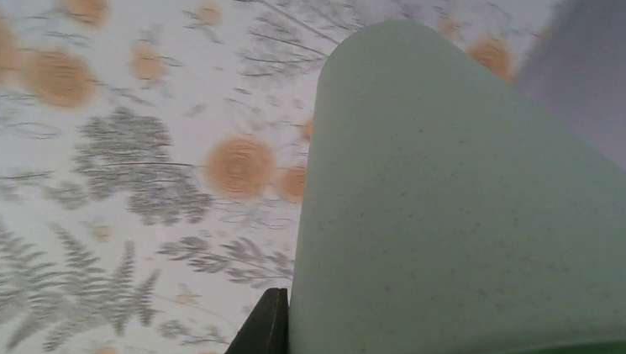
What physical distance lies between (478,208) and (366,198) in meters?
0.02

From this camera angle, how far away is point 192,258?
239 millimetres

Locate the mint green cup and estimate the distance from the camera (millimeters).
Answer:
(461, 216), 63 millimeters

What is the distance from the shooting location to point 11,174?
0.19 meters

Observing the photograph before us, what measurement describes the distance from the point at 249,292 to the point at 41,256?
0.13m

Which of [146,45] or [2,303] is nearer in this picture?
[146,45]

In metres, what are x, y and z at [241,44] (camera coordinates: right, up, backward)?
(-0.039, 0.073, -0.196)

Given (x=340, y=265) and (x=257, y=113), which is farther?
(x=257, y=113)

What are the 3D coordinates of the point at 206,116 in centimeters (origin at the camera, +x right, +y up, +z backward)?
(-6.2, 3.5, -20.6)

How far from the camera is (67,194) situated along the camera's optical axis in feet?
0.66

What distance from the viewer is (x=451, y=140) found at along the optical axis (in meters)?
0.08

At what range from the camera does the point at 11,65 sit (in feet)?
0.55

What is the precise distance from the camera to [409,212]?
0.222 feet

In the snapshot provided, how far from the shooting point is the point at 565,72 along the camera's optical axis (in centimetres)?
27.0

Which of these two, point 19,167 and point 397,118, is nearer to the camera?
point 397,118

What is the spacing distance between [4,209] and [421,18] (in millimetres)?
265

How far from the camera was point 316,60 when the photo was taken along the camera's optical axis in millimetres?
211

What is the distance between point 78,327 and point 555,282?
0.917ft
